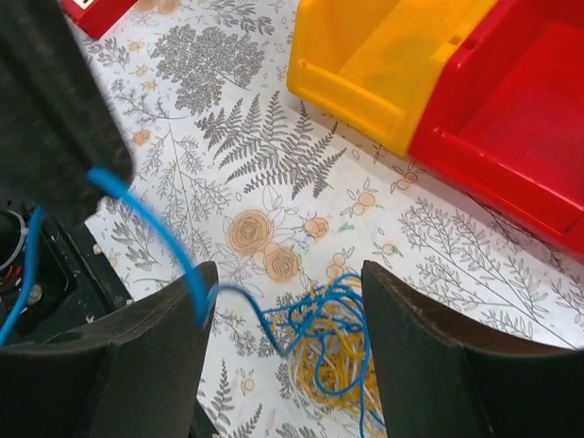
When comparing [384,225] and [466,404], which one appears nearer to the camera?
[466,404]

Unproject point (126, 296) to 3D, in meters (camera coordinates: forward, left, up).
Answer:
(0.328, 0.147, -0.069)

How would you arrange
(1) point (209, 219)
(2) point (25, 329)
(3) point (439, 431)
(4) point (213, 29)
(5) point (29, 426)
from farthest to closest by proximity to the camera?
(4) point (213, 29)
(2) point (25, 329)
(1) point (209, 219)
(3) point (439, 431)
(5) point (29, 426)

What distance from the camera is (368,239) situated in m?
0.28

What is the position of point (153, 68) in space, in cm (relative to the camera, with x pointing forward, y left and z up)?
(41.9, 15.7, 17.1)

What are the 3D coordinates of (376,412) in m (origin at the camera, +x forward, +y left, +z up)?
(0.228, -0.053, -0.121)

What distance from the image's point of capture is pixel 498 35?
0.23 m

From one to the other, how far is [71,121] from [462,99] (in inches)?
9.75

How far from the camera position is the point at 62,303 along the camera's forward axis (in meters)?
0.35

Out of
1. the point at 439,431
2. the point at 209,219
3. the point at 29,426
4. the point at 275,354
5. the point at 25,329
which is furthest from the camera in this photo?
the point at 25,329

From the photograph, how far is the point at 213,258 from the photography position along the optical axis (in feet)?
1.02

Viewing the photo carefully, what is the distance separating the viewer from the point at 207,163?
1.138ft

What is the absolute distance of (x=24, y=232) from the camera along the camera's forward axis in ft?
1.20

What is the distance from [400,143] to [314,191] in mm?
79

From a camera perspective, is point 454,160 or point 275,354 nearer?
point 454,160

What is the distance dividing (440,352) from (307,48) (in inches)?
10.63

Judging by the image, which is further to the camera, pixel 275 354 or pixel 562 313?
pixel 275 354

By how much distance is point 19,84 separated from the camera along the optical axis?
0.05 meters

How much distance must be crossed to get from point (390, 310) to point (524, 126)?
0.23 m

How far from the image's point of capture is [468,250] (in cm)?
25.1

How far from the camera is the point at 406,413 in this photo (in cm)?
9.4

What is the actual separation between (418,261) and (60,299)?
1.065 feet

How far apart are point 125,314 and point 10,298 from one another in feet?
1.19
